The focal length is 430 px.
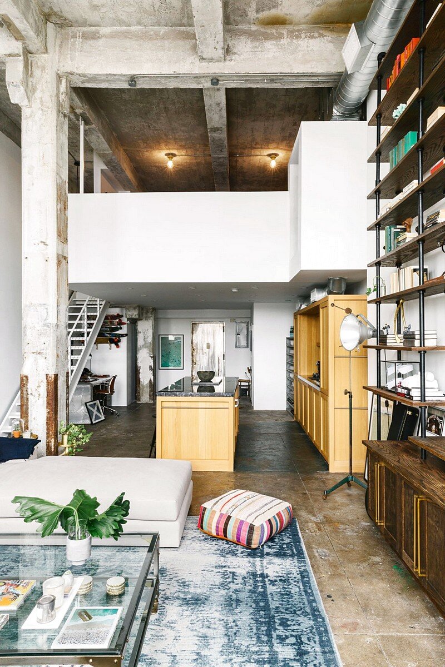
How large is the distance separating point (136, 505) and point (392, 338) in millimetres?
2604

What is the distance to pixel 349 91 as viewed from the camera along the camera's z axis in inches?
202

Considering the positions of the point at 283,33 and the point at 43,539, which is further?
the point at 283,33

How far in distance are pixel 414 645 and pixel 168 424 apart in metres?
3.88

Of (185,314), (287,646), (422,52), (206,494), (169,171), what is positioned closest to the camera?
(287,646)

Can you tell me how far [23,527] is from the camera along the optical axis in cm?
330

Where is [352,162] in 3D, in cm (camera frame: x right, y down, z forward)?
(165, -216, 543)

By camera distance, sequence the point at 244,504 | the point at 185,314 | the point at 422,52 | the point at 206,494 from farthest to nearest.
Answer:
the point at 185,314 > the point at 206,494 > the point at 244,504 > the point at 422,52

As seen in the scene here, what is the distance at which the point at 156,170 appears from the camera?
32.1 ft

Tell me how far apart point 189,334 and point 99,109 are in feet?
24.5

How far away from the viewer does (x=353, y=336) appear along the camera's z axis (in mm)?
4398

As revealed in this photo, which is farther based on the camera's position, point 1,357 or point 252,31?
point 1,357

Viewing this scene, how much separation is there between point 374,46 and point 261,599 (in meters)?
4.97

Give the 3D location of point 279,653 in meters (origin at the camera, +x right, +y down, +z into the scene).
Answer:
(0.30, 1.67, 2.25)

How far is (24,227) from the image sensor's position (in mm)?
5531

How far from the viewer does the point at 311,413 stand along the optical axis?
279 inches

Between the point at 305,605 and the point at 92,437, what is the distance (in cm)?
583

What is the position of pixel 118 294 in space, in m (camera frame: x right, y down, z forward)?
(-1.98, -0.74, 8.16)

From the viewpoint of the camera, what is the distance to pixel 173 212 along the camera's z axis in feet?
20.5

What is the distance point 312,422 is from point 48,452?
3944 millimetres

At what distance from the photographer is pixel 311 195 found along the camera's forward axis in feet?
17.7

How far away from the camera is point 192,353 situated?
1348 cm

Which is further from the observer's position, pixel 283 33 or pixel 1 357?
pixel 1 357
